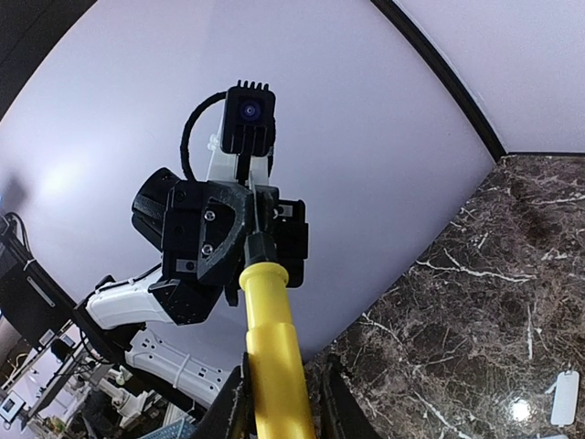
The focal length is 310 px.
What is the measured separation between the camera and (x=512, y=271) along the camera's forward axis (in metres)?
0.397

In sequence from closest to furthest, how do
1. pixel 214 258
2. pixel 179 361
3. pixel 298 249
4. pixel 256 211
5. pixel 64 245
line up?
pixel 256 211, pixel 214 258, pixel 298 249, pixel 179 361, pixel 64 245

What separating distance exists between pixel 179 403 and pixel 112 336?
0.357m

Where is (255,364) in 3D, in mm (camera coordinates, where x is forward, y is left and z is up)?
(87, 9, -43)

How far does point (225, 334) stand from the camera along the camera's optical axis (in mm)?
655

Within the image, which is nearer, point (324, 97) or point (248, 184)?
point (248, 184)

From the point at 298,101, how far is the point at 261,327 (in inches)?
22.96

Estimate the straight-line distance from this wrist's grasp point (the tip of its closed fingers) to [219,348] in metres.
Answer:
0.635

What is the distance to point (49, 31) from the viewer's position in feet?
1.659

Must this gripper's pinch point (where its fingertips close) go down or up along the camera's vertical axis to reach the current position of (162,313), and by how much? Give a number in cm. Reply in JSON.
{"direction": "down", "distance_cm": 5.8}

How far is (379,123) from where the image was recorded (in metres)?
0.635

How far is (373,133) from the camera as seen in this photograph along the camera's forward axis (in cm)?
63.6

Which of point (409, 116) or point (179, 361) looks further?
point (409, 116)

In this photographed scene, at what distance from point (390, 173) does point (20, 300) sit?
98.8cm

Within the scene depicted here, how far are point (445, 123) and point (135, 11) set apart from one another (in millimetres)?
759

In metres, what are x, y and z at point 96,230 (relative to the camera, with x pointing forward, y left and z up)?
(0.602, 0.410, -0.022)

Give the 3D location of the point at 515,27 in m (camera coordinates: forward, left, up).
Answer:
(0.368, -0.404, 0.334)

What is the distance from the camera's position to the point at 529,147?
552mm

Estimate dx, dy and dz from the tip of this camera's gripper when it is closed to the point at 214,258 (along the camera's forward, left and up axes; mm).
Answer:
(79, 39, 30)

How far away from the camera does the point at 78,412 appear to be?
2.298 meters

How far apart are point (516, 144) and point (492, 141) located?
0.071 m

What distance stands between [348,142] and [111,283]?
51.8 cm

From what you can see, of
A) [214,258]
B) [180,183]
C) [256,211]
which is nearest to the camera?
[256,211]

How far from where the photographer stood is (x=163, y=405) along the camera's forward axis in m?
1.024

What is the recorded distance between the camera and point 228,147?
0.702 feet

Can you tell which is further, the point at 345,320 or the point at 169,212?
the point at 345,320

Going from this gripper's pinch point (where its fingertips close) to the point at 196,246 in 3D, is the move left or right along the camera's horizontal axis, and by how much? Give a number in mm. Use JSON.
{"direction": "left", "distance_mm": 61}
